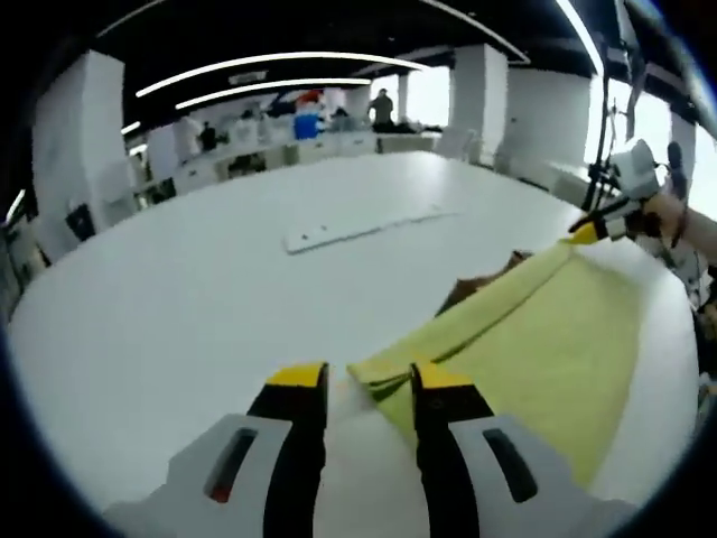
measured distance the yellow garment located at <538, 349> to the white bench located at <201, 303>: 32.4 cm.
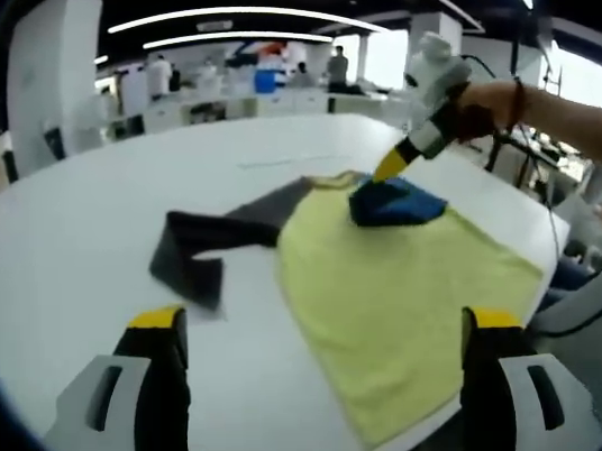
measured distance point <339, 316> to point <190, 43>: 726.2 cm.
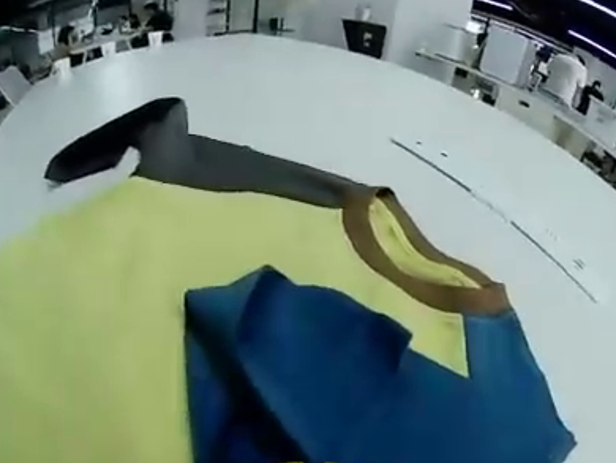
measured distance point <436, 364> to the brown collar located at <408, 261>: 7.4 cm.
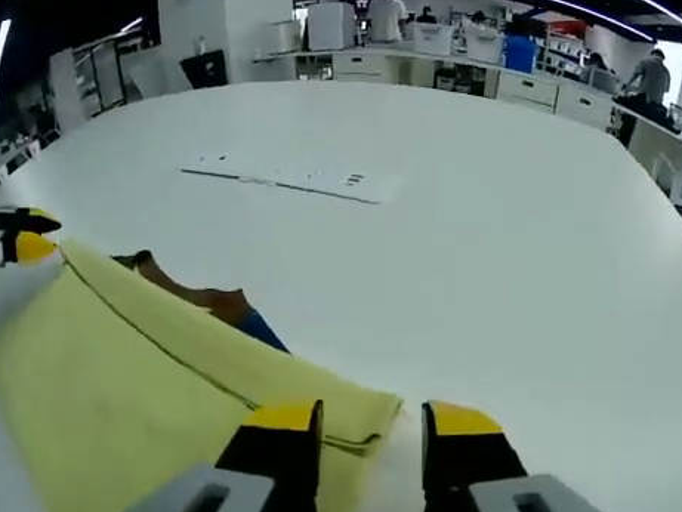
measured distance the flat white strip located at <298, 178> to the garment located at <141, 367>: 25.0 cm.
